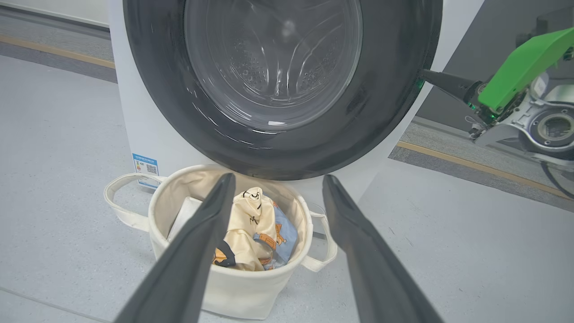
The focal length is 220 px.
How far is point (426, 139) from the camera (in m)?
1.276
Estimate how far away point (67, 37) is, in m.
1.115
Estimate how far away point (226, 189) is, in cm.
9.7
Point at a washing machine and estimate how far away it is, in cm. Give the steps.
Position in the image: (274, 90)
Edge pixels: (121, 103), (421, 103)
Apparent size = 421 - 121 = 300 px
True size ≈ 64.0 cm
Distance from the camera = focal length · true size / apparent size = 220 · 64.0 / 300 = 46.9 cm
